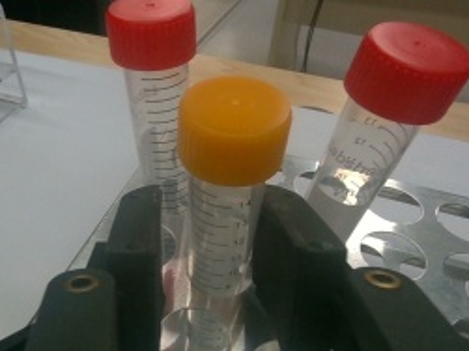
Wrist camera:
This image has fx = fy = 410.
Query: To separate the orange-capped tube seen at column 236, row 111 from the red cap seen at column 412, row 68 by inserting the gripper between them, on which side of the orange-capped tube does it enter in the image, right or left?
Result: right
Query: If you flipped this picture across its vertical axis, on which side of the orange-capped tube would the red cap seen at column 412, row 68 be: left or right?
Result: left
